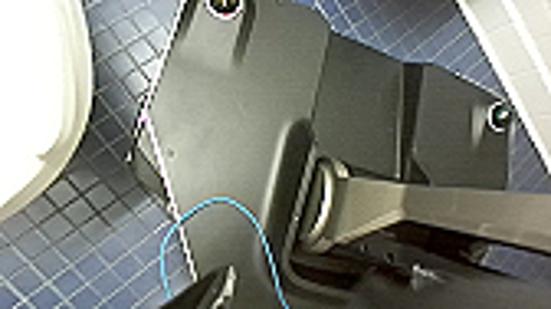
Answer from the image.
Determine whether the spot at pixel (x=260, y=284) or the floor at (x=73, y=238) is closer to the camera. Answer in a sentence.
Comparing the spot at pixel (x=260, y=284) with the floor at (x=73, y=238), the nearer to the camera is the spot at pixel (x=260, y=284).
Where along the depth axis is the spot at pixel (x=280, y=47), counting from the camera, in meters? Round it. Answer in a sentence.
From where the picture was taken, the spot at pixel (x=280, y=47) is about 0.45 meters away.
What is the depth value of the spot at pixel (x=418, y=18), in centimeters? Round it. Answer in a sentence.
From the viewpoint of this photo, the spot at pixel (x=418, y=18) is 84 centimeters away.
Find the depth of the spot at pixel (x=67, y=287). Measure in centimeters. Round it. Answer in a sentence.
The spot at pixel (x=67, y=287) appears at a camera distance of 60 centimeters.
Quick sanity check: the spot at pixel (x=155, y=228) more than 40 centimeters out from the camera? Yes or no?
Yes
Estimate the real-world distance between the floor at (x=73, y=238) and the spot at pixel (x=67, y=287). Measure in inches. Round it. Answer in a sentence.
The distance from the floor at (x=73, y=238) to the spot at pixel (x=67, y=287) is 4 inches.
